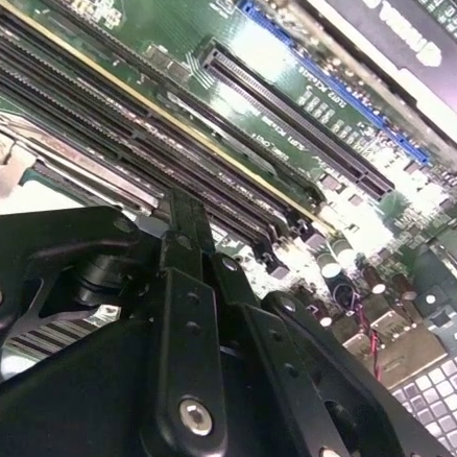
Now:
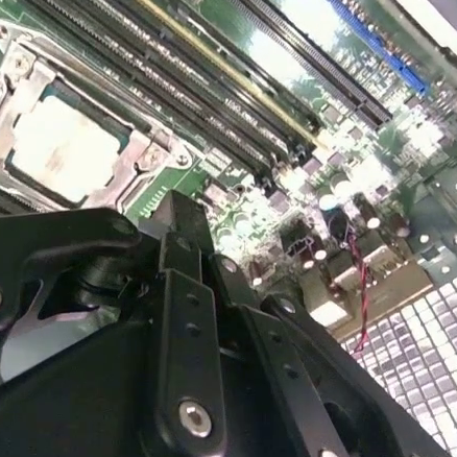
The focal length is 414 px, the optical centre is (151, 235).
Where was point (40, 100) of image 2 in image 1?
[19, 184]
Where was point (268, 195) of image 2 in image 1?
[270, 270]
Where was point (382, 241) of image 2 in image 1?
[388, 305]
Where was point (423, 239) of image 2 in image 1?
[429, 300]
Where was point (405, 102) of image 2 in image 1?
[404, 169]
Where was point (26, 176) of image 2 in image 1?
hidden
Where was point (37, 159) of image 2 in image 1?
hidden
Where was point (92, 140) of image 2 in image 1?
hidden
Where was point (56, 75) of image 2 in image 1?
[37, 158]
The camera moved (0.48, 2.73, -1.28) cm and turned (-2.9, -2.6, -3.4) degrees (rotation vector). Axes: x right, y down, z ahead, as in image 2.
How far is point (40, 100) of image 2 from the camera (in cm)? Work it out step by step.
In image 1: (19, 184)
Lens distortion: small
Without the rotation = (19, 184) rotated by (2.9, 2.6, 3.4) degrees = (42, 156)
Parallax in y = 156 − 100 = 56 px
Pixels from centre = 156 − 235 = -79 px
Depth = (focal length × move down − pixels from centre × move ahead) ÷ parallax = (414 × 2.73 − (-79) × (-1.28)) ÷ 56 = (1130.22 − 101.12) ÷ 56 = 1029.1 ÷ 56 = 18.4 cm
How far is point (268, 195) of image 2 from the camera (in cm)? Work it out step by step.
In image 1: (270, 270)
Lens distortion: small
Without the rotation = (270, 270) rotated by (2.9, 2.6, 3.4) degrees = (288, 257)
Parallax in y = 257 − 195 = 62 px
Pixels from centre = 257 − 235 = 22 px
Depth = (focal length × move down − pixels from centre × move ahead) ÷ parallax = (414 × 2.73 − 22 × (-1.28)) ÷ 62 = (1130.22 − (-28.16)) ÷ 62 = 1158.38 ÷ 62 = 18.7 cm
